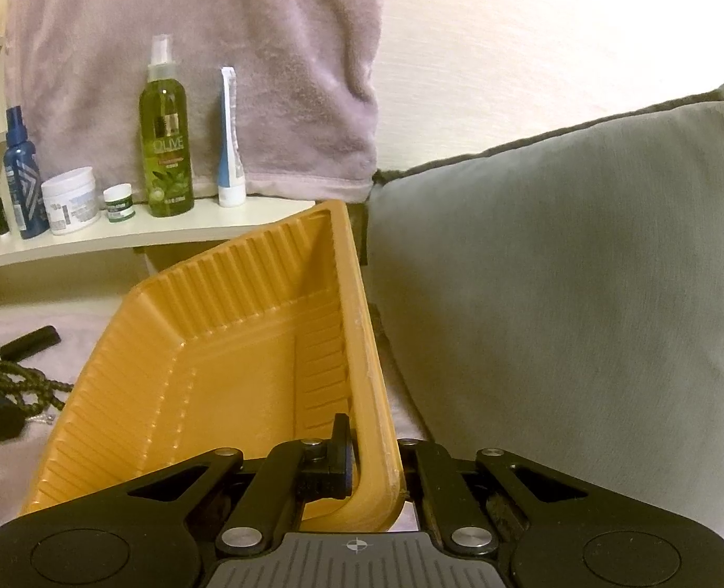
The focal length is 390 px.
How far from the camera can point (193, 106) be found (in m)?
0.325

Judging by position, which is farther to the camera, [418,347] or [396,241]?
[396,241]

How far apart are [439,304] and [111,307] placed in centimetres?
35.5

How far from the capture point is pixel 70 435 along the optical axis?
0.159 metres

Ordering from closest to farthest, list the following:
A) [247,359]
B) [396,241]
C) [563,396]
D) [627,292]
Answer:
[627,292] < [563,396] < [247,359] < [396,241]

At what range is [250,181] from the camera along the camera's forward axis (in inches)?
14.67

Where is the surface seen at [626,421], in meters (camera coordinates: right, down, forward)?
(0.125, 0.056, 0.147)

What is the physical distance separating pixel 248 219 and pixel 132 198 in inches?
5.73

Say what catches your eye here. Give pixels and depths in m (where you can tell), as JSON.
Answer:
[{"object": "grey cushion", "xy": [567, 281], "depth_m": 0.177}, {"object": "white jar", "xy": [72, 197], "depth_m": 0.300}, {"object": "cream shelf", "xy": [148, 234], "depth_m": 0.313}, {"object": "green spray bottle", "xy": [166, 140], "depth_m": 0.304}, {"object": "lilac towel", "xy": [200, 45], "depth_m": 0.294}, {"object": "blue bottle", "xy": [22, 187]}]

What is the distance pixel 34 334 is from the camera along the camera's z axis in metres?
0.296

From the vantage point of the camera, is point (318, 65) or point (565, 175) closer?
point (565, 175)

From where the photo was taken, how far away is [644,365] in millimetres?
143

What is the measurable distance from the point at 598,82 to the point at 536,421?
459 millimetres

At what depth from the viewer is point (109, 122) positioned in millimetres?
313

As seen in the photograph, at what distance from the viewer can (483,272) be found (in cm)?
22.0

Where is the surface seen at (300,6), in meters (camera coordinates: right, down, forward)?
(-0.055, -0.268, 0.289)

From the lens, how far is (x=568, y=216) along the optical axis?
0.594 feet

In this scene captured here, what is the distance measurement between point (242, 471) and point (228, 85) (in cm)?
32.4
